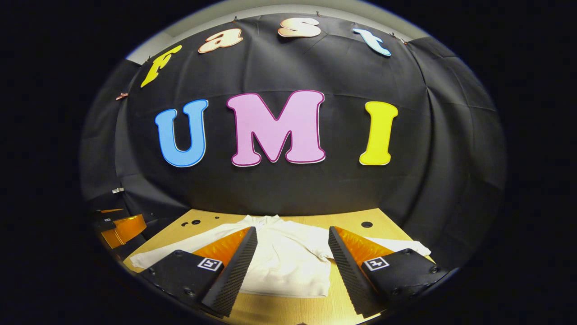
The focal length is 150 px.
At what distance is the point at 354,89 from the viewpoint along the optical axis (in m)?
0.441

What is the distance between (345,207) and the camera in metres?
0.612

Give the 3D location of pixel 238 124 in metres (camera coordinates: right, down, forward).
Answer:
(-0.188, -0.174, 0.487)

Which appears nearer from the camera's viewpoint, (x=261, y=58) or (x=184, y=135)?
(x=261, y=58)

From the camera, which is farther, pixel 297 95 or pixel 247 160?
pixel 247 160

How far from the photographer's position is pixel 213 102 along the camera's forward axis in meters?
0.464

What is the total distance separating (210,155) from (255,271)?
0.517 m

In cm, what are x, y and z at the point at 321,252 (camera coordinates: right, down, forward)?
(10.4, 31.4, 38.2)

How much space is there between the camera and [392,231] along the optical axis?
15.91 inches

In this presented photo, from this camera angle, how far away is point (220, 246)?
0.093 m

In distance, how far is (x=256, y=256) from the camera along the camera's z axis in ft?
1.273

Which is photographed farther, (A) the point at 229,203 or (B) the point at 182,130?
(A) the point at 229,203

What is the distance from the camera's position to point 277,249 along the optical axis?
420 millimetres

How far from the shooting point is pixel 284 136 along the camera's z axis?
499 millimetres

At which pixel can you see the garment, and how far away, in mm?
[288, 262], 358 mm

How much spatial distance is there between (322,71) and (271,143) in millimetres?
377

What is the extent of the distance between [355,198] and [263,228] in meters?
0.433

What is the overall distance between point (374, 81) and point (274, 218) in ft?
2.733
